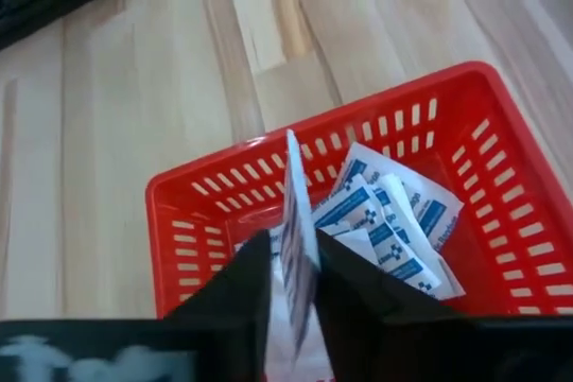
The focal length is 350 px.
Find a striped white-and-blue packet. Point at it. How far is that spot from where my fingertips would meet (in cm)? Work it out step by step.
Where the fingertips would meet: at (296, 248), depth ≈ 10.9 cm
Striped white-and-blue packet: at (351, 206), depth ≈ 14.9 cm
Ahead = object depth − fingertip depth = 14.9 − 10.9 = 4.0 cm
Right of the fingertips ≈ 2.8 cm
Down from the fingertips ≈ -1.1 cm
Distance = √(ahead² + right² + down²) = √(4.0² + 2.8² + (-1.1)²) = 5.0 cm
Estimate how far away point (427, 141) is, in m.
0.17
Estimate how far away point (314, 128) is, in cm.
14.6
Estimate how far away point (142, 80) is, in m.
0.27
